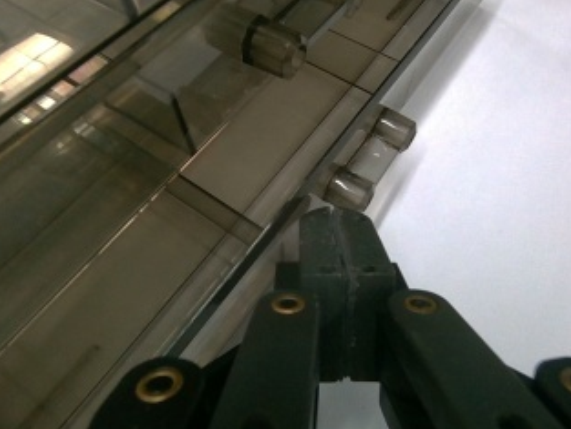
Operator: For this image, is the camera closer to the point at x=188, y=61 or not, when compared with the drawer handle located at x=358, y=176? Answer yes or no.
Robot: yes
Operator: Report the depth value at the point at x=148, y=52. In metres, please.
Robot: about 0.062 metres
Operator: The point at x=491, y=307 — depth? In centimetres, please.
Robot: about 11.0 centimetres
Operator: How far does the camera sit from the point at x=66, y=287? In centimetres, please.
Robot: about 10.5 centimetres
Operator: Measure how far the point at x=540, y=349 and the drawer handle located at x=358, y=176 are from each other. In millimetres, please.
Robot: about 68 millimetres
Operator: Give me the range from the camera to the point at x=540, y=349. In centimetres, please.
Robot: about 10.5 centimetres
